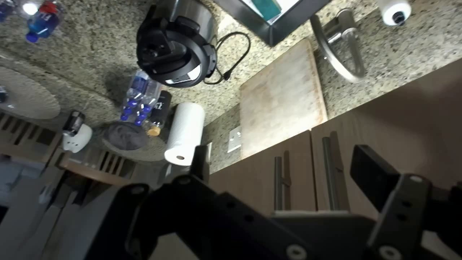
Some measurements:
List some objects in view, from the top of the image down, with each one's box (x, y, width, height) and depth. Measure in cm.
1. blue soda bottle: [26, 0, 37, 43]; 90.6 cm
2. black pressure cooker: [136, 0, 81, 88]; 73.9 cm
3. metal faucet: [310, 9, 55, 74]; 84.2 cm
4. black cap: [392, 12, 13, 14]; 68.1 cm
5. wooden cutting board: [240, 39, 87, 120]; 93.8 cm
6. round woven placemat: [0, 66, 61, 53]; 122.4 cm
7. clear plastic water bottle: [126, 70, 23, 38]; 111.7 cm
8. clear plastic water bottle: [134, 79, 27, 47]; 113.7 cm
9. black bottle: [148, 90, 24, 46]; 121.6 cm
10. white paper towel roll: [164, 102, 41, 64]; 124.0 cm
11. wooden chair: [0, 112, 61, 51]; 163.9 cm
12. wooden chair: [57, 145, 81, 41]; 187.7 cm

